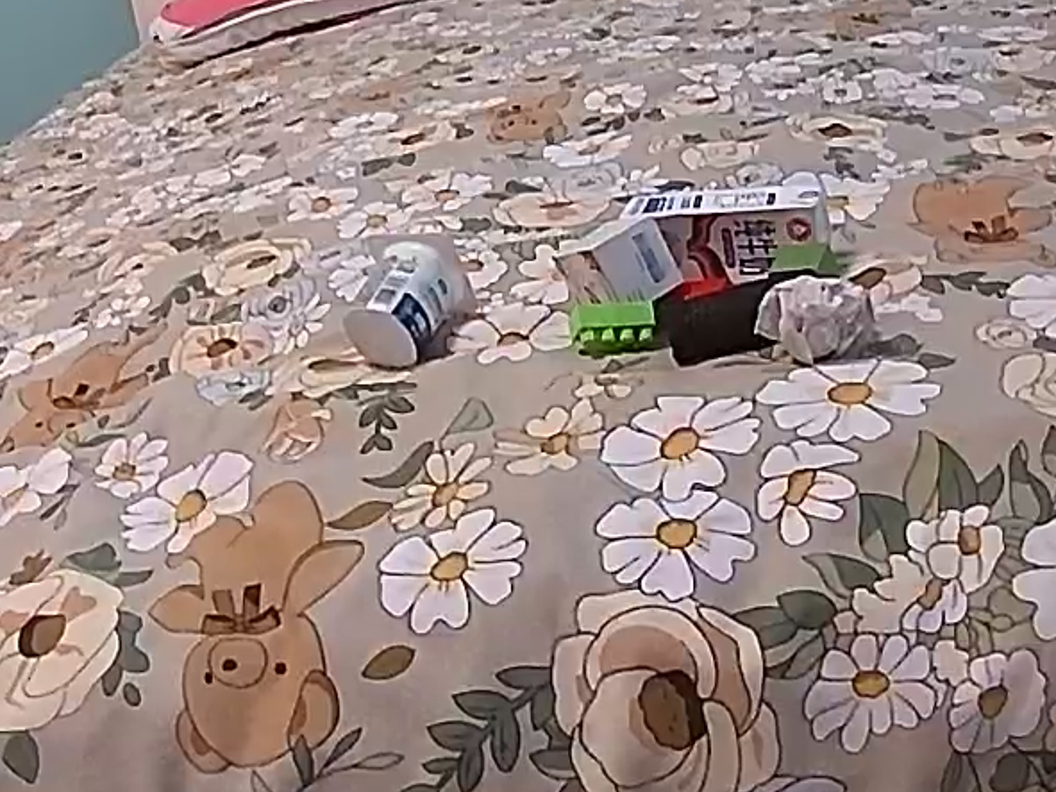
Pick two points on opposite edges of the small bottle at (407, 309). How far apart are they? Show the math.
True span: about 8.6 cm
Edges: (374, 364), (449, 242)
Span in pixels = sqrt((449 - 374)^2 + (364 - 242)^2) = 143 px
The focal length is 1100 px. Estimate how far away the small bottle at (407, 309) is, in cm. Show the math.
Depth = focal length * true span / span in pixels = 1100 * 8.6 / 143 = 66.2 cm
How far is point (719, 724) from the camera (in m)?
0.411
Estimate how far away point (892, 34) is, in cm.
114.0
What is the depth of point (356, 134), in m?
1.091
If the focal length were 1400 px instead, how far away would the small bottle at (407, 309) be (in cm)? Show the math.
Depth = focal length * true span / span in pixels = 1400 * 8.6 / 143 = 84.2 cm
